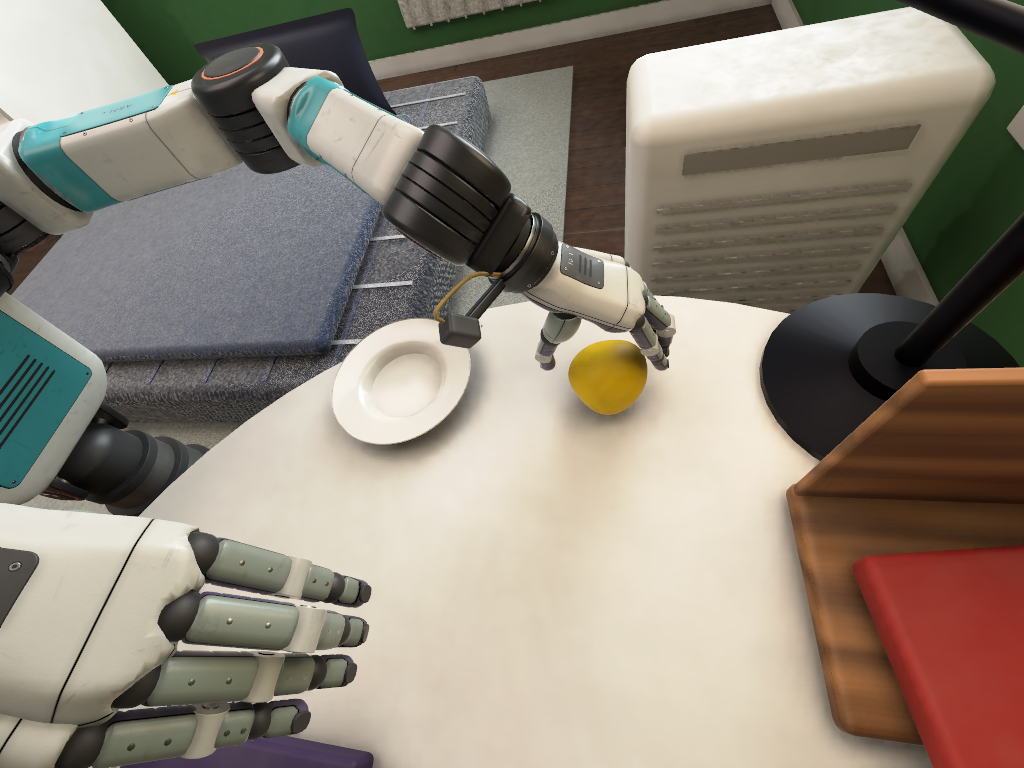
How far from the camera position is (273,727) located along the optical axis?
0.578 feet

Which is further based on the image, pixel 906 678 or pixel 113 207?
pixel 113 207

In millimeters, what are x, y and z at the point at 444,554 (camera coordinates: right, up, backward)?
(-68, -172, -443)

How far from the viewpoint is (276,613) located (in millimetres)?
175

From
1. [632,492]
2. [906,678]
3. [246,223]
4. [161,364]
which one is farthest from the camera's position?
[246,223]

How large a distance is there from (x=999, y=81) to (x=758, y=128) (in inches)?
26.91

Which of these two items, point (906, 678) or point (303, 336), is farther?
point (303, 336)

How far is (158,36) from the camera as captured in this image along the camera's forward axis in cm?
262.2

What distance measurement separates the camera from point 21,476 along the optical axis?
529mm

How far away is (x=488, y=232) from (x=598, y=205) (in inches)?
61.16

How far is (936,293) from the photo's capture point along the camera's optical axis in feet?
3.71

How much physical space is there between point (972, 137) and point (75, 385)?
1785 mm

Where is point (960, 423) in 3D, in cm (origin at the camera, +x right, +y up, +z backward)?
(25.1, -2.2, -24.6)

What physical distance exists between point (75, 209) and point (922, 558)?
0.88 m

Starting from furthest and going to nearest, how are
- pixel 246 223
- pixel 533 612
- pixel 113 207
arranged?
pixel 113 207
pixel 246 223
pixel 533 612

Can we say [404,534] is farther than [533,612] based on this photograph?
Yes

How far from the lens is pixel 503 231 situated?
323mm

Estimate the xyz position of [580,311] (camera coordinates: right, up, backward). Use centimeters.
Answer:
(5.6, 5.9, -35.8)

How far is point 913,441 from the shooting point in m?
0.27

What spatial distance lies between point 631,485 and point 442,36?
2943 millimetres

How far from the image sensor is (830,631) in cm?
33.0

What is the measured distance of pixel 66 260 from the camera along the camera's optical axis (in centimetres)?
180.1

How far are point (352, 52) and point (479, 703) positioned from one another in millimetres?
2079
